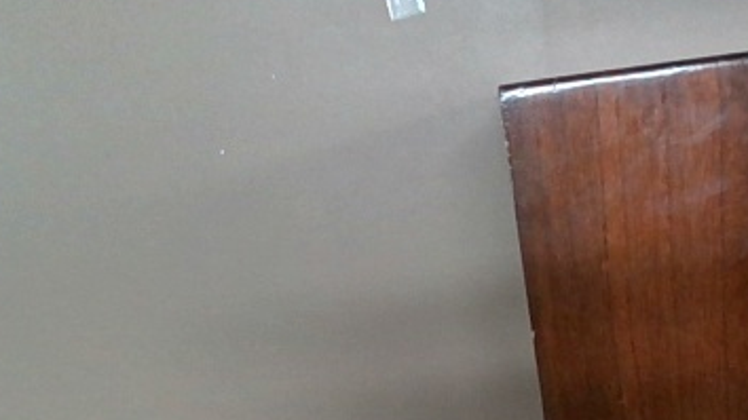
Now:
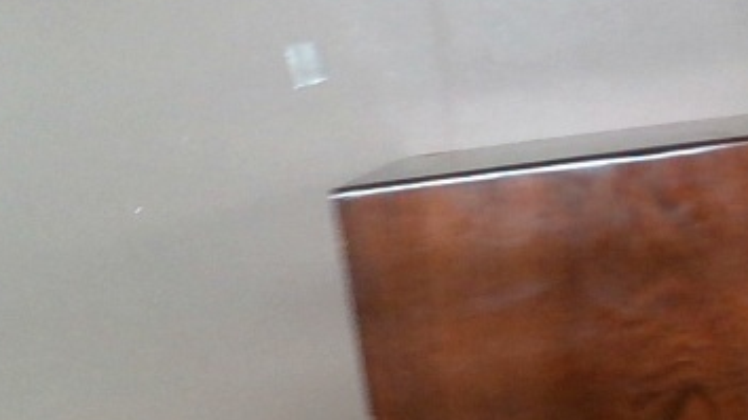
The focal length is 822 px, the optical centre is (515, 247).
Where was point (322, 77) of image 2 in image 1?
[420, 8]
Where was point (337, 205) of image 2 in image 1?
[502, 104]
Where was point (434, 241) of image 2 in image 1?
[606, 140]
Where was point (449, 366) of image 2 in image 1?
[618, 274]
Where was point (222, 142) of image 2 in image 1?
[314, 78]
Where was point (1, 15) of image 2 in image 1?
out of view
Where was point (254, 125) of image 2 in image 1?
[348, 60]
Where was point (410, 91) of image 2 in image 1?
[512, 23]
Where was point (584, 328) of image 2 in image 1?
out of view
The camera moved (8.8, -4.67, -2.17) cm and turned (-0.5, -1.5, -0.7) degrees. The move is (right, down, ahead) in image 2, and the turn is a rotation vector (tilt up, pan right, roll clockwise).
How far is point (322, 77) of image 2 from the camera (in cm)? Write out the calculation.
Same point in image 1: (420, 8)
Lens distortion: small
Without the rotation = (420, 8) rotated by (0.5, 1.5, 0.7) degrees = (444, 0)
Shift in x = 444 - 322 = 122 px
Pixels from centre = 444 - 515 = -71 px
Depth = (focal length × move right - pixels from centre × move ahead) / shift = (822 × 8.8 - (-71) × (-2.17)) / 122 = (7233.6 - 154.07) / 122 = 7079.53 / 122 = 58.0 cm
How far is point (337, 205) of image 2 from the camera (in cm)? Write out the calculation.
Same point in image 1: (502, 104)
Lens distortion: small
Without the rotation = (502, 104) rotated by (0.5, 1.5, 0.7) degrees = (525, 97)
Shift in x = 525 - 337 = 188 px
Pixels from centre = 525 - 515 = 10 px
Depth = (focal length × move right - pixels from centre × move ahead) / shift = (822 × 8.8 - 10 × (-2.17)) / 188 = (7233.6 - (-21.7)) / 188 = 7255.3 / 188 = 38.6 cm
